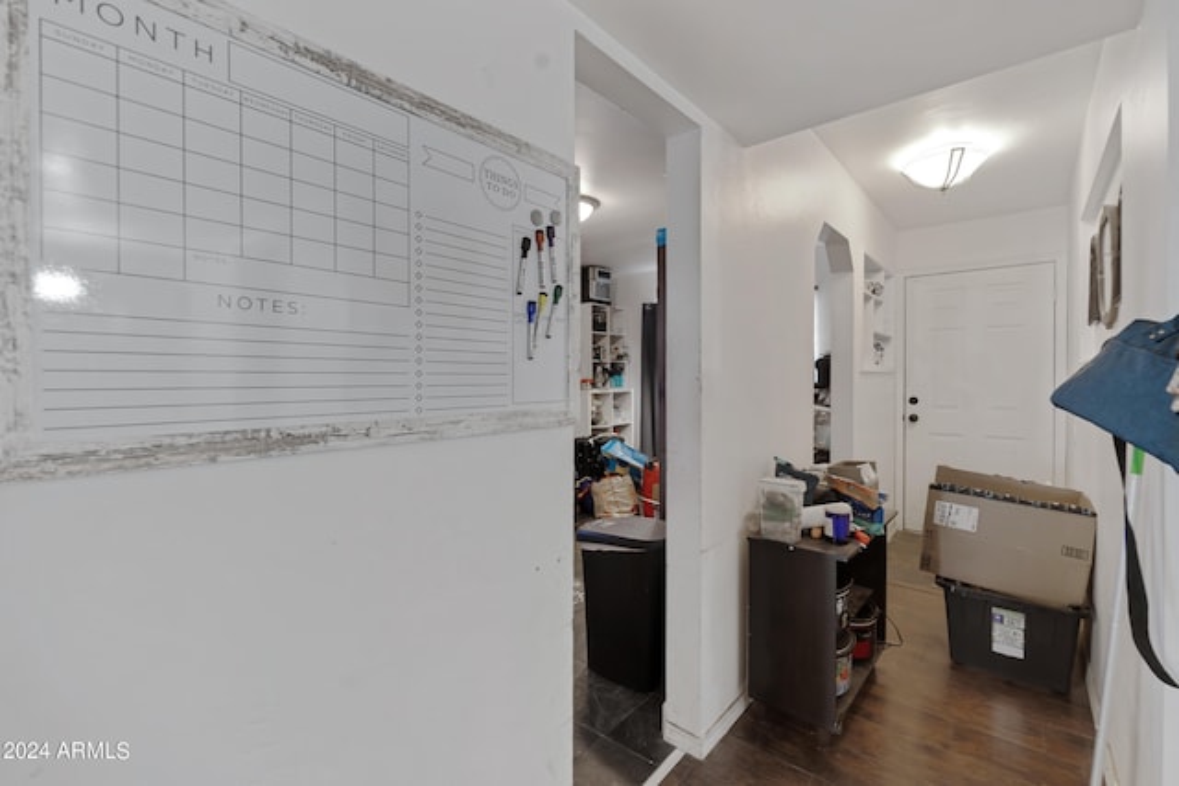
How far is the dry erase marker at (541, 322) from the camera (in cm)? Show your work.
Edge pixels: (542, 293), (536, 351)
Actual span parallel to the image plane ≈ 12.8 cm
Span in pixels = √((542 − 536)² + (351 − 293)²) = 58 px
Focal length ≈ 530 px
Depth = focal length × actual span ÷ span in pixels = 530 × 12.8 ÷ 58 = 117.0 cm
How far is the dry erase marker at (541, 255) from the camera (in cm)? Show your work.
Edge pixels: (540, 228), (543, 291)
Actual span parallel to the image plane ≈ 13.7 cm
Span in pixels = √((543 − 540)² + (291 − 228)²) = 63 px
Depth = focal length × actual span ÷ span in pixels = 530 × 13.7 ÷ 63 = 115.3 cm
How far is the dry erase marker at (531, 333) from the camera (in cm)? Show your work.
Edge pixels: (531, 300), (531, 360)
Actual span parallel to the image plane ≈ 13.0 cm
Span in pixels = 360 − 300 = 60 px
Depth = focal length × actual span ÷ span in pixels = 530 × 13.0 ÷ 60 = 114.8 cm
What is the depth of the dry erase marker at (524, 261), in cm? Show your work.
Edge pixels: (527, 235), (517, 295)
Actual span parallel to the image plane ≈ 12.9 cm
Span in pixels = √((527 − 517)² + (295 − 235)²) = 61 px
Depth = focal length × actual span ÷ span in pixels = 530 × 12.9 ÷ 61 = 112.1 cm
